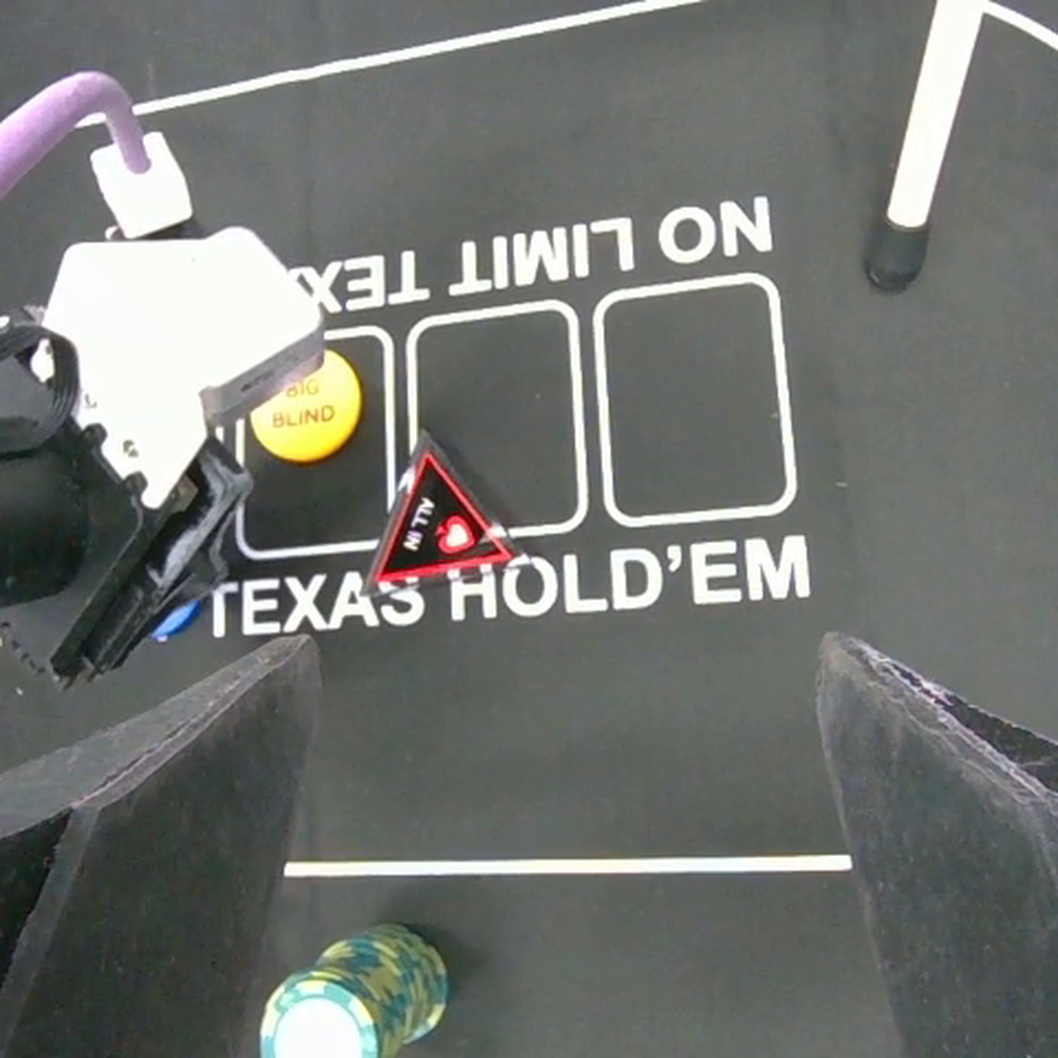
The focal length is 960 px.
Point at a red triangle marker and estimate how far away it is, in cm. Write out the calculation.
Position in the image: (446, 538)
Edge pixels: (369, 577), (471, 496)
Size in the image = sqrt((471 - 369)^2 + (577 - 496)^2) = 130 px
Real size ≈ 5.2 cm
Distance from the camera = focal length * real size / size in the image = 960 * 5.2 / 130 = 38.4 cm
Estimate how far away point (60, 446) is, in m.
0.280
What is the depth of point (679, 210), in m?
0.380
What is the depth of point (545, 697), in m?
0.363
